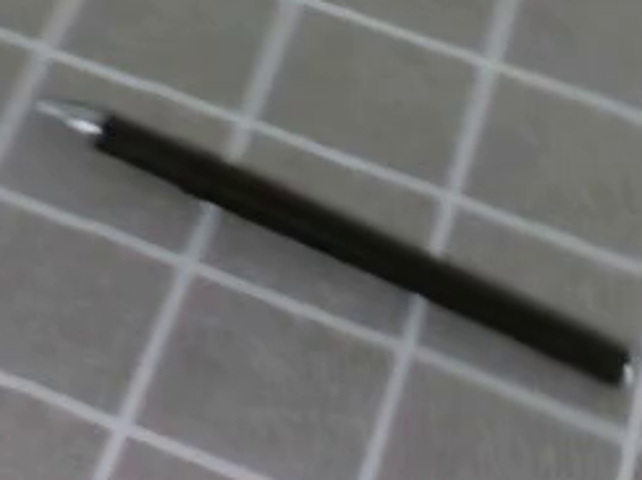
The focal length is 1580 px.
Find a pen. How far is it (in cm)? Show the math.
Location: (349, 245)
Opposite edges: (44, 102), (633, 370)
Apparent size = sqrt((633 - 44)^2 + (370 - 102)^2) = 647 px
True size ≈ 16.0 cm
Distance from the camera = focal length * true size / apparent size = 1580 * 16.0 / 647 = 39.1 cm
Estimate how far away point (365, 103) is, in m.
0.426
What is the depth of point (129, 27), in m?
0.429
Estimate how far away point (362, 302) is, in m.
0.392
